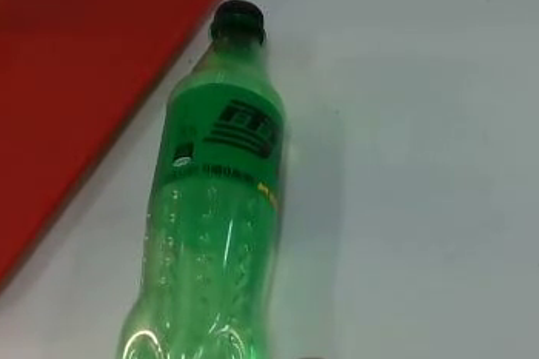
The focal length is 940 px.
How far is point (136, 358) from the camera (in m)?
0.402
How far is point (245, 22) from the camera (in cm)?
53.7
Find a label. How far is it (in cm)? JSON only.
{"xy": [224, 131], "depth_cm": 44.9}
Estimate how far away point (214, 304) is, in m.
0.406
